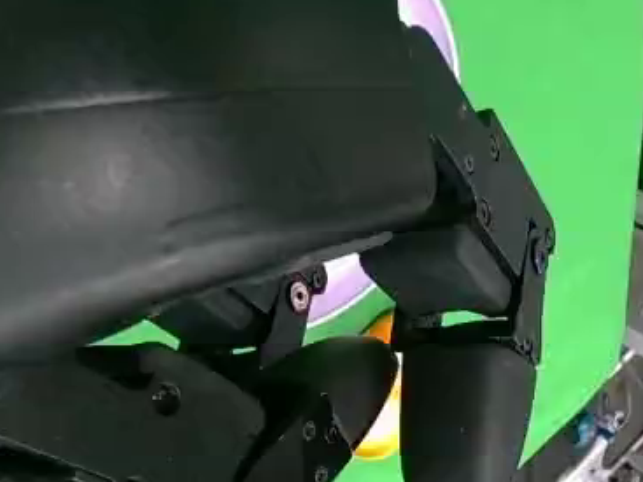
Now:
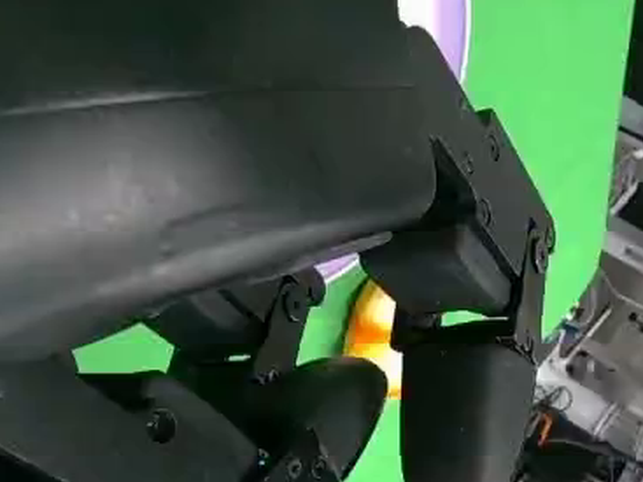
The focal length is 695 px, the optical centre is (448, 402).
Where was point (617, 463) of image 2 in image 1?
out of view
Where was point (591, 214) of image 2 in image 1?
[609, 304]
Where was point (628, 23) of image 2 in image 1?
[640, 118]
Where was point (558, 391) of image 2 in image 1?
out of view
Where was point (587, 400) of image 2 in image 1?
out of view
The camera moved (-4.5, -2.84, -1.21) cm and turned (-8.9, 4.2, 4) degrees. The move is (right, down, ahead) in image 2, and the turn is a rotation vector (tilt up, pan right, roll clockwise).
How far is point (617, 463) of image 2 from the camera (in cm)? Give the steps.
Same point in image 1: out of view, so can't triangulate
Estimated depth ~ 325.2 cm
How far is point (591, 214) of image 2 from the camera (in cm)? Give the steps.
Same point in image 1: (609, 304)
Lens distortion: small
With the camera's turn undone = (609, 304) rotated by (8.9, -4.2, -4) degrees = (550, 183)
Disparity in x = 550 - 591 = -41 px
Pixels from centre = 550 - 448 = 102 px
Depth = (focal length * move right - pixels from centre * move ahead) / disparity = (695 * (-4.5) - 102 * (-1.21)) / (-41) = (-3127.5 - (-123.42)) / (-41) = -3004.08 / (-41) = 73.3 cm
